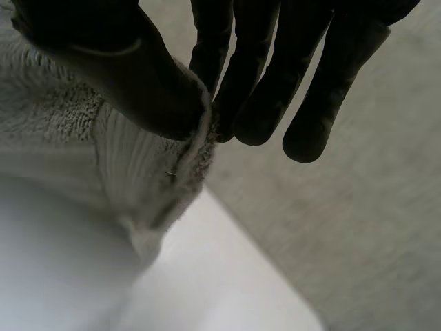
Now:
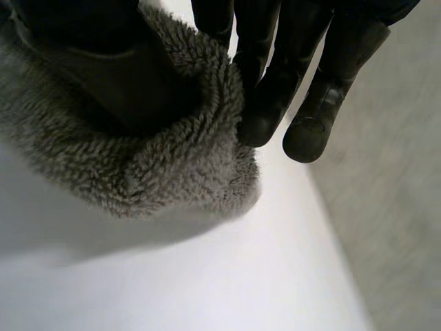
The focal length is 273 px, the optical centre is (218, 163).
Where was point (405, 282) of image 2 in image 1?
[309, 249]
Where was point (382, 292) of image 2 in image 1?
[298, 265]
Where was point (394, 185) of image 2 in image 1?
[270, 179]
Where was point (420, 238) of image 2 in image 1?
[303, 211]
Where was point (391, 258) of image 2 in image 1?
[292, 236]
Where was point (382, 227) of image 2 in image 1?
[276, 214]
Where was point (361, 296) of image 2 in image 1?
[287, 276]
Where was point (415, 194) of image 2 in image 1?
[285, 179]
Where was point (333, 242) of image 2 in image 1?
[247, 241]
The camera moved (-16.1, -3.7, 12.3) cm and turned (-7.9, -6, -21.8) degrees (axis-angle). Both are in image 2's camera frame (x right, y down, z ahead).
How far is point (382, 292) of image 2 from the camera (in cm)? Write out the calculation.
Match in image 1: (298, 265)
Lens distortion: small
Corrected for the turn = (298, 265) rotated by (7.9, 6, 21.8) degrees = (288, 254)
Disparity in x = 288 − 382 = -94 px
Pixels from centre = 288 − 218 = 70 px
Depth = (focal length × move right − pixels from centre × move ahead) / disparity = (273 × (-16.1) − 70 × 12.3) / (-94) = (-4395.3 − 861) / (-94) = -5256.3 / (-94) = 55.9 cm
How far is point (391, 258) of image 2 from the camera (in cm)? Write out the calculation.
Match in image 1: (292, 236)
Lens distortion: small
Corrected for the turn = (292, 236) rotated by (7.9, 6, 21.8) degrees = (294, 226)
Disparity in x = 294 − 391 = -97 px
Pixels from centre = 294 − 218 = 76 px
Depth = (focal length × move right − pixels from centre × move ahead) / disparity = (273 × (-16.1) − 76 × 12.3) / (-97) = (-4395.3 − 934.8) / (-97) = -5330.1 / (-97) = 54.9 cm
